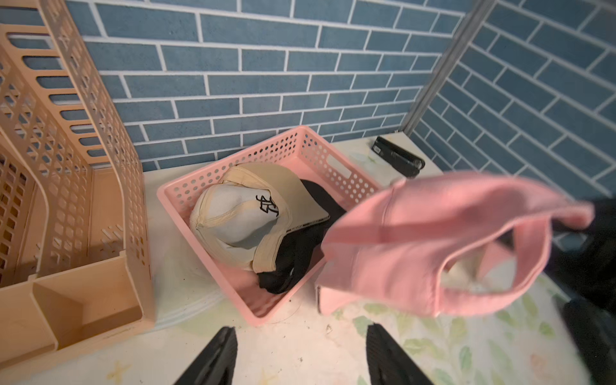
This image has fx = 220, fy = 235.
1. The pink cap at <428, 217>: how far in front of the fingers, along the direction the hand points? Answer in a sentence.
The pink cap at <428, 217> is 105 mm ahead.
2. I need to know whether the baseball cap at <260, 205> is less than 600 mm from the hand's fingertips. Yes or no?
yes
3. Which direction and how far sideways to align the fingertips with the pink cap at <428, 217>? Tell me briefly.
About 114 mm right.
